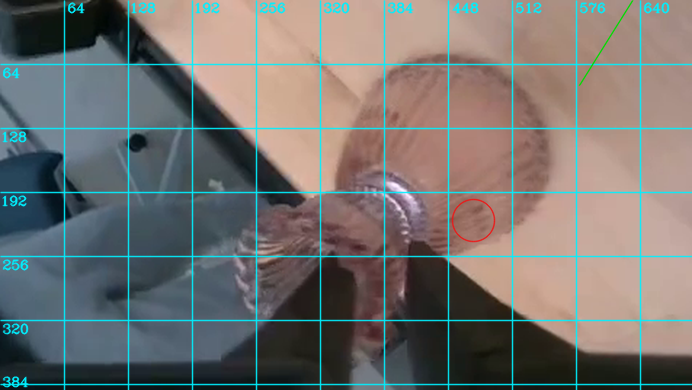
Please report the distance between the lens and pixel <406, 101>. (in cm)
13.9 cm

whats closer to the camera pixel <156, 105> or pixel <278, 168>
pixel <278, 168>

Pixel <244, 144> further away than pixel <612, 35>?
yep

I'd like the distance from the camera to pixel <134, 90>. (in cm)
159.6 cm

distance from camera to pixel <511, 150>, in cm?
13.9 cm

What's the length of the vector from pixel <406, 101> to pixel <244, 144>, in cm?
10.7 cm

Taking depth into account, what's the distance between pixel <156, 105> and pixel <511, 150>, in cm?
161.0 cm

